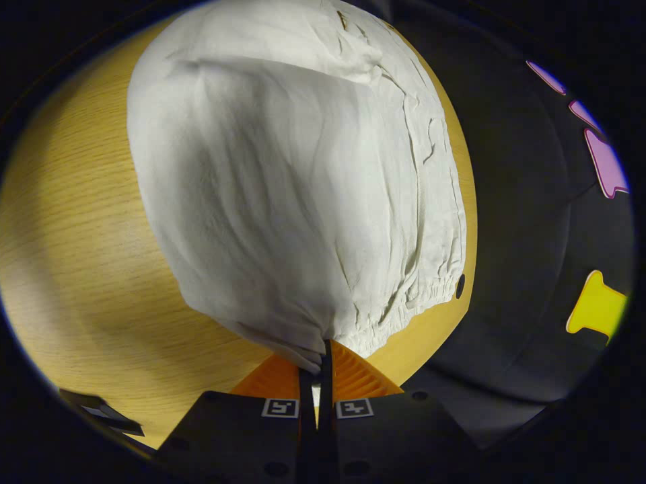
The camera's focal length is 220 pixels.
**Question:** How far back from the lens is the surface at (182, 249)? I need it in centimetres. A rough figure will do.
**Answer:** 9 centimetres

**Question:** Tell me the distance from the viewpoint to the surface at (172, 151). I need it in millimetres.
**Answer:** 81 millimetres

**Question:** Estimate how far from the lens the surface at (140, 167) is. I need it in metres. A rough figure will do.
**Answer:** 0.07 metres

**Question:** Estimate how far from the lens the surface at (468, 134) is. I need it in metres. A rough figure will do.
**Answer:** 0.36 metres

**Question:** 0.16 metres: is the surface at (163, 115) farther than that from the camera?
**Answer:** No

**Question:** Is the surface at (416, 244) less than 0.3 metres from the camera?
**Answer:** Yes

